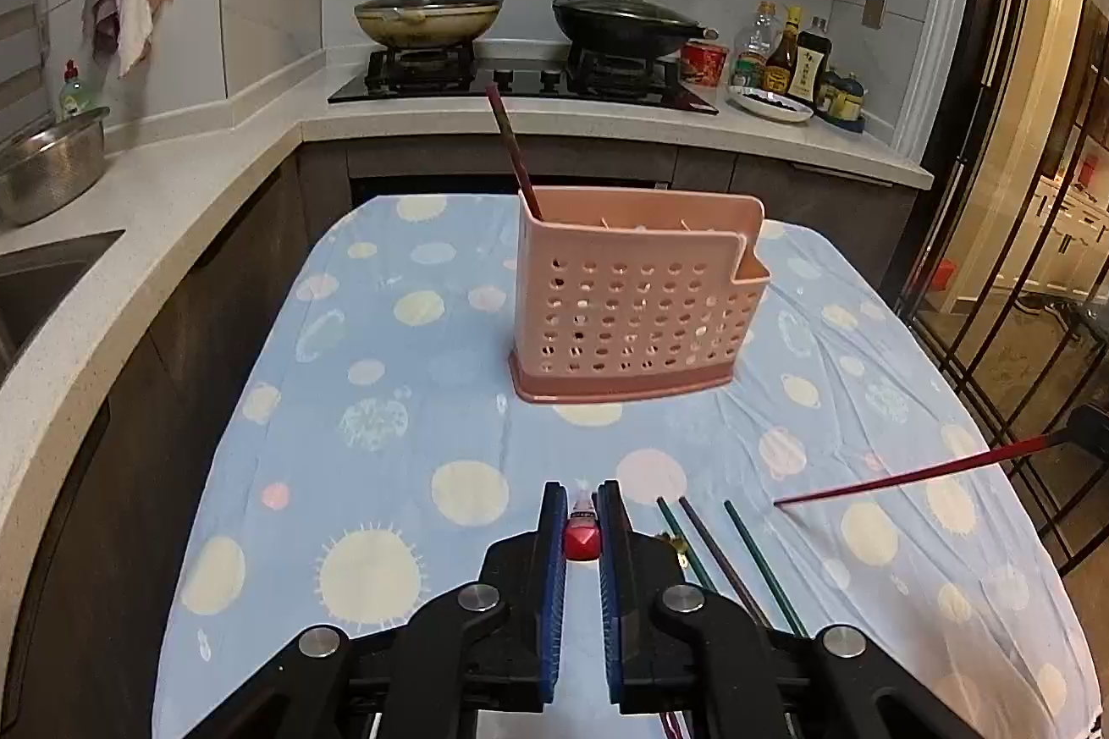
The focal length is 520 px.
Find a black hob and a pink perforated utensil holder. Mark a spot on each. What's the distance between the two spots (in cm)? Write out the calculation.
Black hob: at (427, 73), depth ≈ 92.1 cm
Pink perforated utensil holder: at (638, 286), depth ≈ 33.5 cm
Offset across the image ≈ 64.7 cm
Depth offset = 92.1 - 33.5 = 58.6 cm
Total distance = √(offset across the image² + depth offset²) = √(64.7² + 58.6²) = 87.3 cm
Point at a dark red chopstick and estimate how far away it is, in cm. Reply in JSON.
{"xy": [493, 91], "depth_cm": 29.9}
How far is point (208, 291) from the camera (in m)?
0.502
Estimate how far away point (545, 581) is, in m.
0.078
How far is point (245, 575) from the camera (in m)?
0.245
